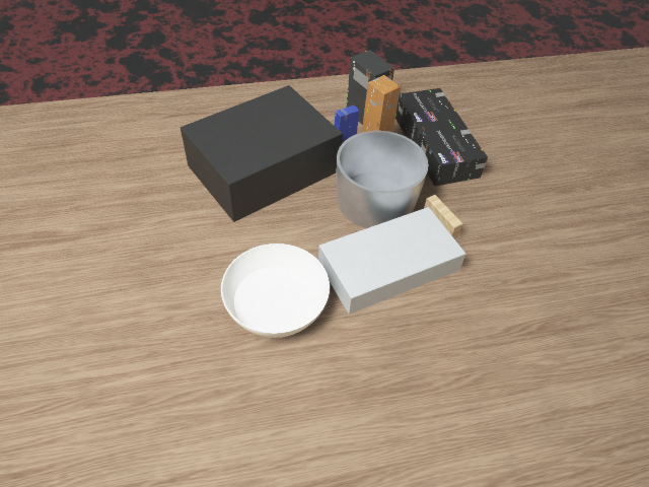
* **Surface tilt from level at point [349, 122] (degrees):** 90
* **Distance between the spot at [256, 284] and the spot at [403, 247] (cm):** 18.3
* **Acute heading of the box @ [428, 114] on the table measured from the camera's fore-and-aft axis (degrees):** 20
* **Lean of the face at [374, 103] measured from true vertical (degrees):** 0
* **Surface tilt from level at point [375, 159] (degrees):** 85
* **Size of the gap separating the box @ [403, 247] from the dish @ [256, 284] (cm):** 0.8
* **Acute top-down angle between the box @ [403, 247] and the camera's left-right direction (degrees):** 26
